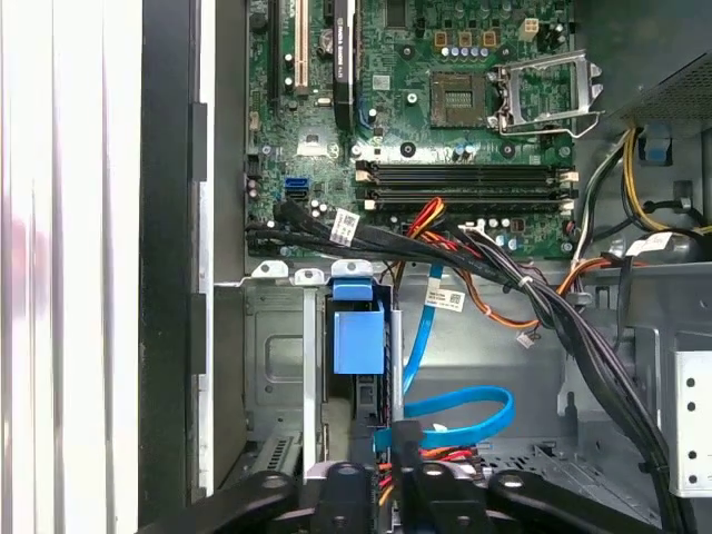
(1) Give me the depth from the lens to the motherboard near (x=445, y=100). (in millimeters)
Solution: Approx. 329 mm.
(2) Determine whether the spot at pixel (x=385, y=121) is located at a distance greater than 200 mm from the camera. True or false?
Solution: True.
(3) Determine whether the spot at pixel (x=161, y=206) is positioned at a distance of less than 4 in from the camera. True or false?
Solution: False.
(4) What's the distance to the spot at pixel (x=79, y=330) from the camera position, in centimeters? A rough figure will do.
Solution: Approx. 34 cm.
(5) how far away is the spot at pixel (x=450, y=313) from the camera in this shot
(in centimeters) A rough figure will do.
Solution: Approx. 34 cm.
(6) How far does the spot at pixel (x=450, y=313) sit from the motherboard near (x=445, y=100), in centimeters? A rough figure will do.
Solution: Approx. 16 cm.
